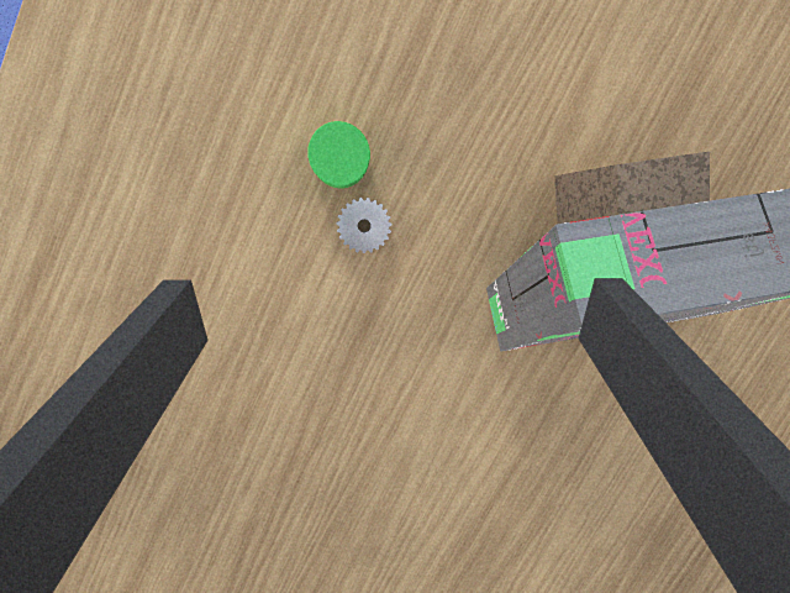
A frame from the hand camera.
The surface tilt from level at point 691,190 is 0 degrees.
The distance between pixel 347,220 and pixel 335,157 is 1.3 inches.
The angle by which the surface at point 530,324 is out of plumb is 0 degrees.
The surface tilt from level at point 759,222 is 23 degrees.
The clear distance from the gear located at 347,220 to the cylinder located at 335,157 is 0.3 inches.
